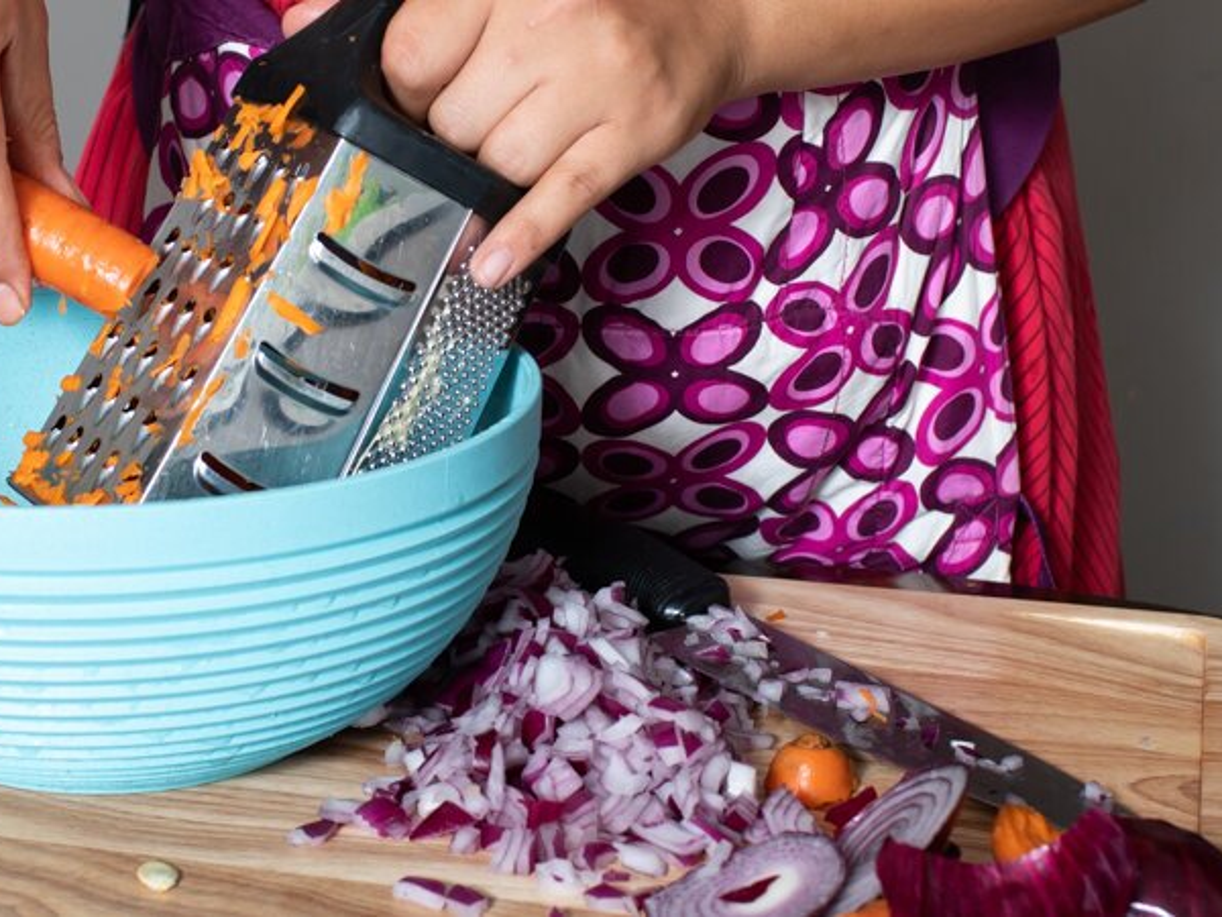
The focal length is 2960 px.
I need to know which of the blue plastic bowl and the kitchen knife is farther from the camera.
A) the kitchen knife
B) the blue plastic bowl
A)

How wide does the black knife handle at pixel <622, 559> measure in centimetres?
2.1 cm

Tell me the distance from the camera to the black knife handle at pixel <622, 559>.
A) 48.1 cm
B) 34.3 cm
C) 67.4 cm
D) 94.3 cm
D)

